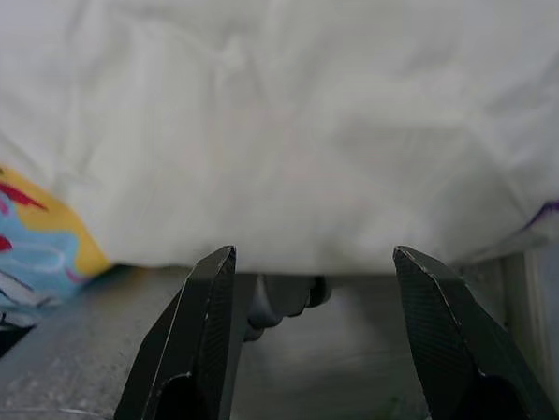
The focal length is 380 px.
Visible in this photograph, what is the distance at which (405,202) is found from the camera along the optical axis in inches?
6.79

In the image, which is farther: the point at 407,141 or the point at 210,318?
the point at 407,141

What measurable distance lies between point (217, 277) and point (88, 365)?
2.82 inches

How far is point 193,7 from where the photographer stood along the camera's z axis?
149 mm

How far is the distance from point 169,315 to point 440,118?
0.131 meters

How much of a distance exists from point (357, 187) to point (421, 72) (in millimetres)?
54

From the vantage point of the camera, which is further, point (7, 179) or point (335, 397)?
point (335, 397)

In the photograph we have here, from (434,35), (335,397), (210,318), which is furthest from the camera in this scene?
(335,397)

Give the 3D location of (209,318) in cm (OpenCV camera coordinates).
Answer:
(-1.4, 2.2, 7.9)

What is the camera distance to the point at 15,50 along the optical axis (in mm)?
154

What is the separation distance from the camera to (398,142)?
0.522ft

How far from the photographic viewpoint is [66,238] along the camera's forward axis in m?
0.172

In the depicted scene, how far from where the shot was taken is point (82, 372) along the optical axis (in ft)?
0.406

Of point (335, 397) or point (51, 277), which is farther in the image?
point (335, 397)

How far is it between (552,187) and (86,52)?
0.214 meters

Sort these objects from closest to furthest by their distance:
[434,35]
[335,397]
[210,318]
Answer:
[210,318] < [434,35] < [335,397]

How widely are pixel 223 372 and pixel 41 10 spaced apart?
15.5cm

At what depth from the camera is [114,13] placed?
0.151 meters

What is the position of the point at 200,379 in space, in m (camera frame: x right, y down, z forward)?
(-0.014, 0.031, 0.069)

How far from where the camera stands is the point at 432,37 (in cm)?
15.1

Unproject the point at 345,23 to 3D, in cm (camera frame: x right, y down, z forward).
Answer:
(2.6, -7.3, 14.9)

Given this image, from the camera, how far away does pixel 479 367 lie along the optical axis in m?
0.066

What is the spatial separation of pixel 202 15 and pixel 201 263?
0.339ft
